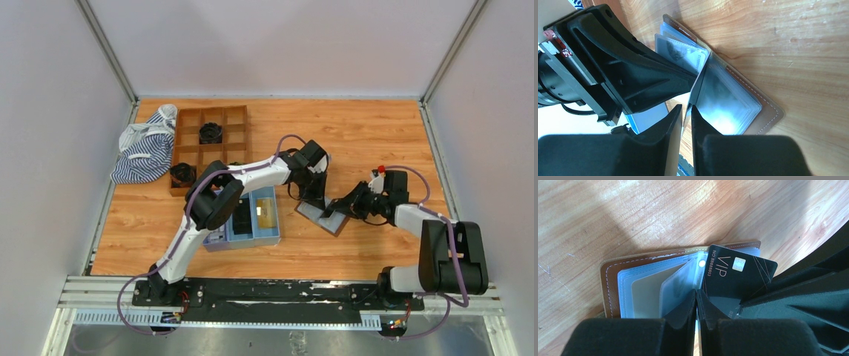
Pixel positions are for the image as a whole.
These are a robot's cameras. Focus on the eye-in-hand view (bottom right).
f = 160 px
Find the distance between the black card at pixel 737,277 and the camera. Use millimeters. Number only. 132
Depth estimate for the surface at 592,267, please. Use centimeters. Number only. 9.2
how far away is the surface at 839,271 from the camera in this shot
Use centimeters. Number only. 10.9
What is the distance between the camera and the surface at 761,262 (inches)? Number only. 5.0
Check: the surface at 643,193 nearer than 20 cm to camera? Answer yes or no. Yes
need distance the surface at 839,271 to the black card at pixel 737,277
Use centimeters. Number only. 6.9
